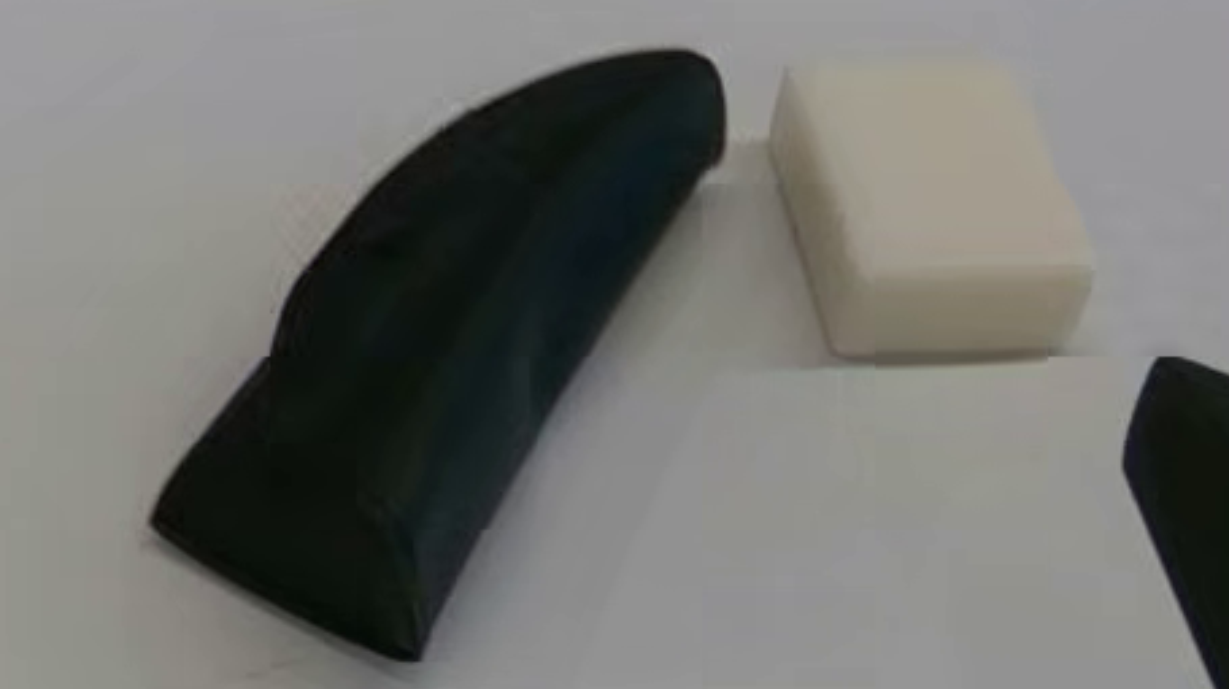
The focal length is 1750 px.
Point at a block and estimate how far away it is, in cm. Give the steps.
Position in the image: (938, 225)
Endpoints: (791, 217), (1071, 201)
Apparent span = √((1071 − 791)² + (217 − 201)²) = 280 px
Actual span ≈ 6.5 cm
Distance from the camera = focal length × actual span ÷ apparent span = 1750 × 6.5 ÷ 280 = 40.6 cm
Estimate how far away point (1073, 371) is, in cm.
41.6
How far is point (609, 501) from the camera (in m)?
0.390
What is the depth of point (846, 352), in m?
0.416
